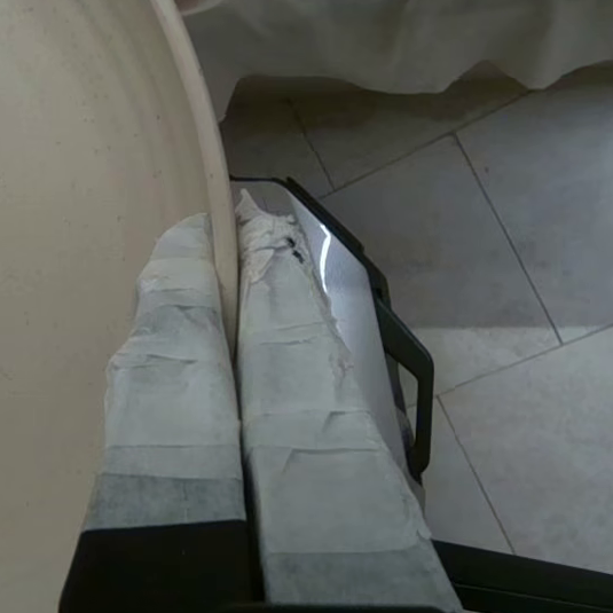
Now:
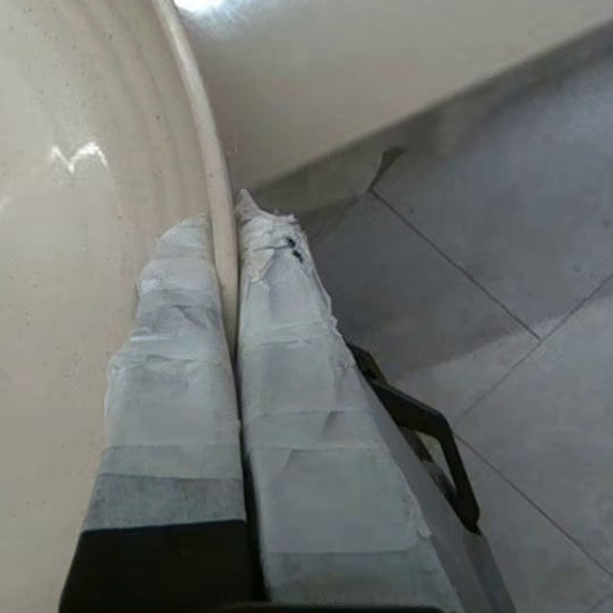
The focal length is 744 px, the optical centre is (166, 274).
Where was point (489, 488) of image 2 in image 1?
[451, 466]
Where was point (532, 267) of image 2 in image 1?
[584, 268]
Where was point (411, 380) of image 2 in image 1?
[419, 335]
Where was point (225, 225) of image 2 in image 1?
moved
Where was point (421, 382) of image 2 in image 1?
[427, 339]
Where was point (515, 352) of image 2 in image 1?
[532, 345]
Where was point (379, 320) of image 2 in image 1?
[412, 265]
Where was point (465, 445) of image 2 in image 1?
[445, 416]
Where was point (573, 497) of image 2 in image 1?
[529, 506]
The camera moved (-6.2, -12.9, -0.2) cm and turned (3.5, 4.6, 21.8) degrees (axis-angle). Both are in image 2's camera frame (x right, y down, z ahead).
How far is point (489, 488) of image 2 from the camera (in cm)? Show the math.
Same point in image 1: (451, 466)
Lens distortion: small
With the camera's turn undone = (451, 466) rotated by (-3.5, -4.6, -21.8) degrees = (447, 400)
Shift in y = 400 - 488 = -88 px
Pixels from centre = 400 - 274 = 126 px
Depth = (focal length * move down - pixels from centre * move ahead) / shift = (744 * (-12.9) - 126 * (-0.2)) / (-88) = (-9597.6 - (-25.2)) / (-88) = -9572.4 / (-88) = 108.8 cm
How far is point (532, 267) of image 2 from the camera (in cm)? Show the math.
Same point in image 1: (584, 268)
Lens distortion: small
With the camera's turn undone = (584, 268) rotated by (-3.5, -4.6, -21.8) degrees = (486, 175)
Shift in y = 175 - 267 = -92 px
Pixels from centre = 175 - 274 = -99 px
Depth = (focal length * move down - pixels from centre * move ahead) / shift = (744 * (-12.9) - (-99) * (-0.2)) / (-92) = (-9597.6 - 19.8) / (-92) = -9617.4 / (-92) = 104.5 cm
